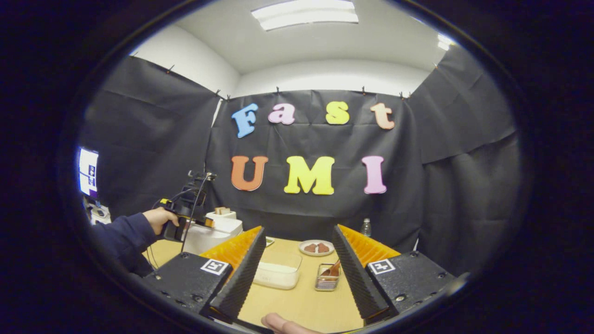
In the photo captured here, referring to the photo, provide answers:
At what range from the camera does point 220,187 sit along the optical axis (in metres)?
1.112

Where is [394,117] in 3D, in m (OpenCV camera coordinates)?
(0.823, -0.512, 1.002)

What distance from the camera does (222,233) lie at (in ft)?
1.508

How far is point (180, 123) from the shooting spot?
87.6cm

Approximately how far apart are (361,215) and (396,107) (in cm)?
109.5

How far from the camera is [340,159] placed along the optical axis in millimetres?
1070

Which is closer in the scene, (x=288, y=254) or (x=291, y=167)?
(x=288, y=254)

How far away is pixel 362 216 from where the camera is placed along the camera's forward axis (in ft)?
3.097

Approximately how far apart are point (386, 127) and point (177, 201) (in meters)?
1.373

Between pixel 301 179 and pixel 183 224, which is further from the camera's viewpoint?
pixel 301 179

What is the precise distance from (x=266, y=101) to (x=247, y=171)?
29.91 inches

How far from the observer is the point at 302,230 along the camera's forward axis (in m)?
1.000

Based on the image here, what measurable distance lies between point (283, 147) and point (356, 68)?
1638 millimetres

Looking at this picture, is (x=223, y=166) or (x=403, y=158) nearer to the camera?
(x=403, y=158)

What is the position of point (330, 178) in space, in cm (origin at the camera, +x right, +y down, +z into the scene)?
(23.3, 6.8, 105.3)

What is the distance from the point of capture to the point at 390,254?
0.078 meters

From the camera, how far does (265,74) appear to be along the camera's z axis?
1777 millimetres

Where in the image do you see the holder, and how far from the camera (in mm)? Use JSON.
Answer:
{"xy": [327, 280], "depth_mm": 343}
